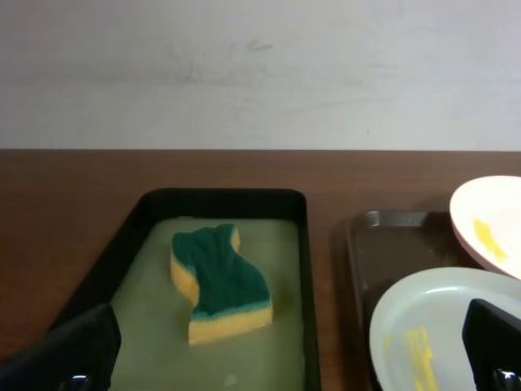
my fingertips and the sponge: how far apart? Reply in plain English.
The gap is 21.7 cm.
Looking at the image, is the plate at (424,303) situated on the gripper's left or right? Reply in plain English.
Right, as far as I can tell.
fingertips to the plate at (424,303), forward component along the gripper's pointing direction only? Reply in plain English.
About 17.4 cm.
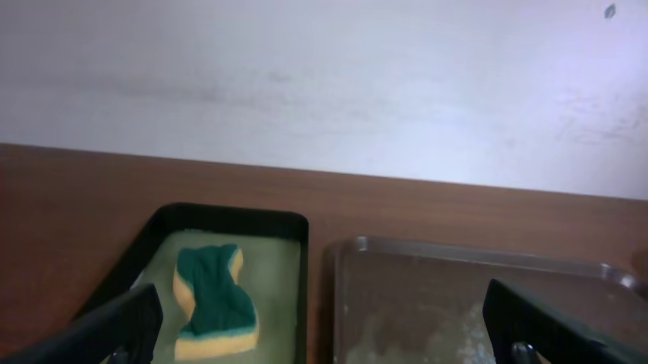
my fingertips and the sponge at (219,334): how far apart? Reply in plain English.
The gap is 22.1 cm.
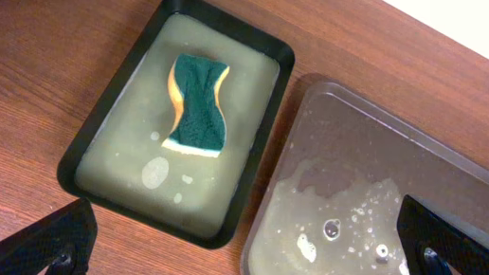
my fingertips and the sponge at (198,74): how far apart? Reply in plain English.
The gap is 29.0 cm.
